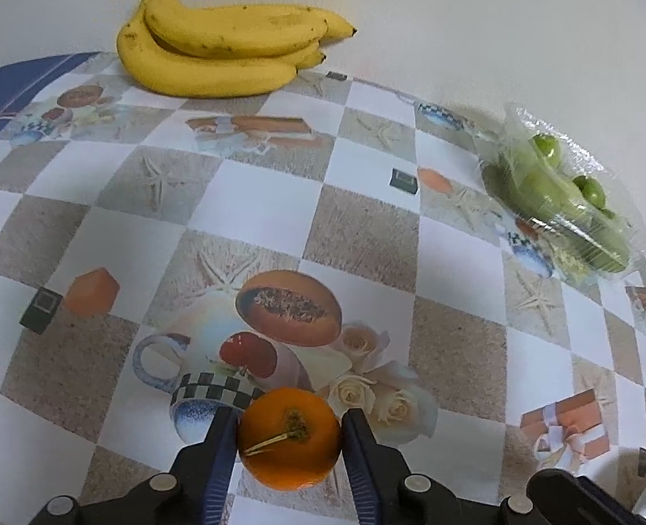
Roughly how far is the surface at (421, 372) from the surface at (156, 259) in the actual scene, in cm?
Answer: Straight line: 15.0 cm.
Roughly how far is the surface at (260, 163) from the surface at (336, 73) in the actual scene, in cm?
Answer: Straight line: 19.0 cm.
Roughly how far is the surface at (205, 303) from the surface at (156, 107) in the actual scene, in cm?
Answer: Straight line: 19.5 cm.
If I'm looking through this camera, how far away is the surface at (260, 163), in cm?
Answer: Depth: 22.6 cm.
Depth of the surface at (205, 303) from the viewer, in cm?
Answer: Approximately 16.3 cm.
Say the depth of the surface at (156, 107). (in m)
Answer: It's about 0.252 m away.
